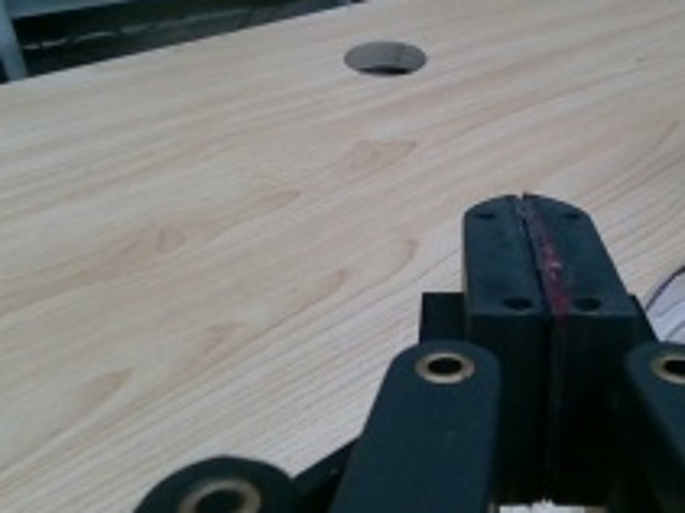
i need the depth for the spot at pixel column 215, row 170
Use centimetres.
33.5 cm
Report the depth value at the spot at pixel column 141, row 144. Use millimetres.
355 mm
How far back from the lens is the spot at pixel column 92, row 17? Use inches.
62.3 in
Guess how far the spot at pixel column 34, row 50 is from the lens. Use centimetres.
157.2 cm
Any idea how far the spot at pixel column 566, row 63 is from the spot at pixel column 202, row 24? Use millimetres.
1467 mm
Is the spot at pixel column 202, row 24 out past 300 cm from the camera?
No
